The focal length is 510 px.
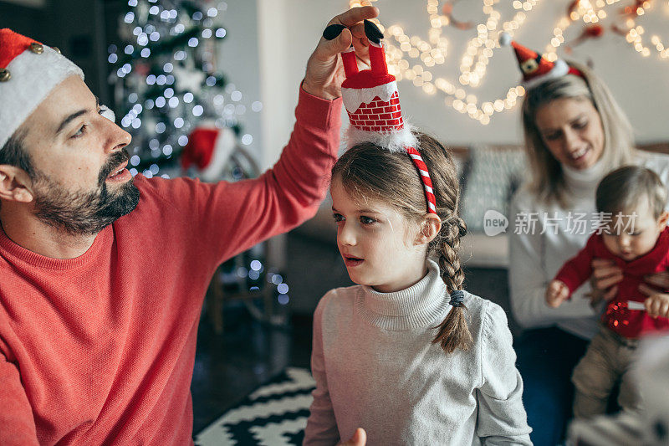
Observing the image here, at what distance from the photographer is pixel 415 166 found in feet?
2.60

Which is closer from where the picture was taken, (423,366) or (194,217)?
(423,366)

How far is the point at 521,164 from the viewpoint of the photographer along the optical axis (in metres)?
0.94

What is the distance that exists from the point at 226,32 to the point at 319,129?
2.39 meters

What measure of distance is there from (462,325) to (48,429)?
67cm

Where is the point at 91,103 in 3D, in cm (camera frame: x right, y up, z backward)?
(-41, 20, -86)

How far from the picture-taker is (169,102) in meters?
3.06

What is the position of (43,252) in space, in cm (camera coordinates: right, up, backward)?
(-49, -5, -86)

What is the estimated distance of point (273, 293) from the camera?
9.66 ft

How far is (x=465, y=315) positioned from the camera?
81 centimetres

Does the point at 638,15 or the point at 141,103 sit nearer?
the point at 638,15

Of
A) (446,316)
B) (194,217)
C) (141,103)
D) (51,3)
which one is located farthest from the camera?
(51,3)

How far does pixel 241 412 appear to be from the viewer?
1.82 m

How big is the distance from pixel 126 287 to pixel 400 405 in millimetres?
518

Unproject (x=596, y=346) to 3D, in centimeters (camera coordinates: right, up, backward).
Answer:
(45, -21, -87)

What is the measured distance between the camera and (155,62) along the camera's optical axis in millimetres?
3059

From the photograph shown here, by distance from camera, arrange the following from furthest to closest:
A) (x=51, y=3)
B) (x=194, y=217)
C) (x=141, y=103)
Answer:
(x=51, y=3) > (x=141, y=103) > (x=194, y=217)

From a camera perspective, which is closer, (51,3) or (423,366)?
(423,366)

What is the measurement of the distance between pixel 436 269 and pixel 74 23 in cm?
364

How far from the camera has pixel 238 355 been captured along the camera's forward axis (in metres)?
2.47

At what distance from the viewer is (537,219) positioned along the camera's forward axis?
92 centimetres

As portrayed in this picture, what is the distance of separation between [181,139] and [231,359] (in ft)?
4.57

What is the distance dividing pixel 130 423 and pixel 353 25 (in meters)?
0.77
